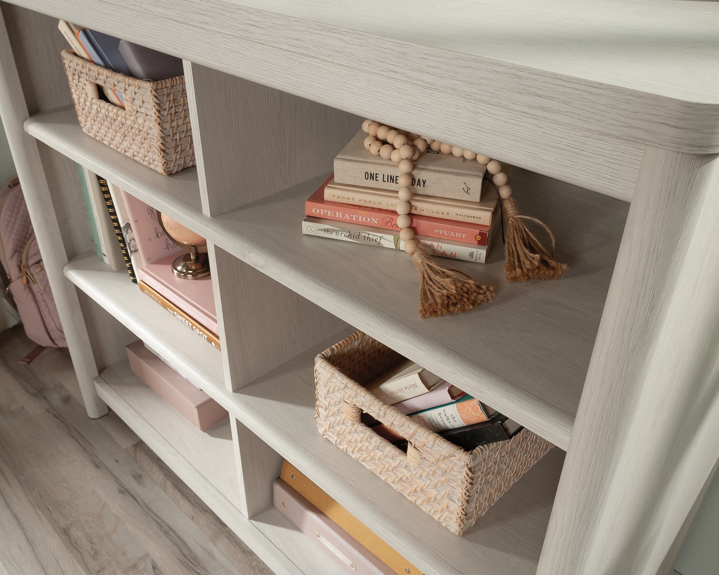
the woven wicker basket located at (427, 452) depth value:
109.7 cm.
point (50, 32) vs the wooden bead garland closest:
The wooden bead garland.
measured depth of the beige book located at (419, 202):
105.8 cm.
distance camera to the pink book located at (391, 219):
108.4 cm.
